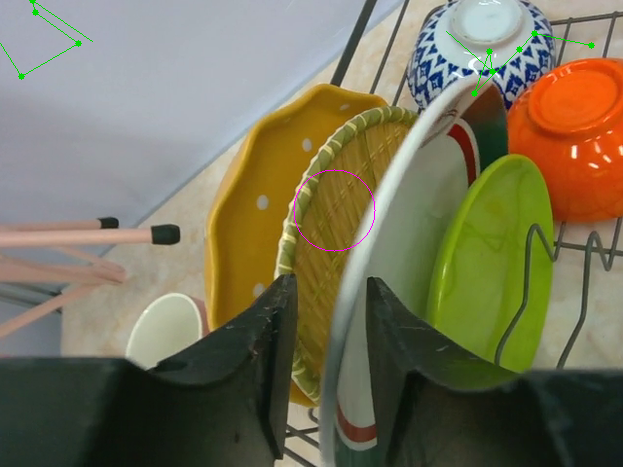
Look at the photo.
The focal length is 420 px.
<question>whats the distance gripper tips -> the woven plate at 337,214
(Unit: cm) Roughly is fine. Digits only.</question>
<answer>7</answer>
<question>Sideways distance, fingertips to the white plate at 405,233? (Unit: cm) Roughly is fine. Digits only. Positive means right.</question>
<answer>4</answer>
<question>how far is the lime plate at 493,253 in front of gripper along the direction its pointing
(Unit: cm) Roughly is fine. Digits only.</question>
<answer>4</answer>
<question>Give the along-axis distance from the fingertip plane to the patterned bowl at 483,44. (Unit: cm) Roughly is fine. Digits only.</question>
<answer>21</answer>
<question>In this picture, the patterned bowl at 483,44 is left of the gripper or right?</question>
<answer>right</answer>
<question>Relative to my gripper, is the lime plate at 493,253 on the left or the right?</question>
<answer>right</answer>
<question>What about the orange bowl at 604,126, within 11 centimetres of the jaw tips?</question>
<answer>No.</answer>
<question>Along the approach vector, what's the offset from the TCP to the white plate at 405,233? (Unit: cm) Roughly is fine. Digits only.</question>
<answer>4</answer>
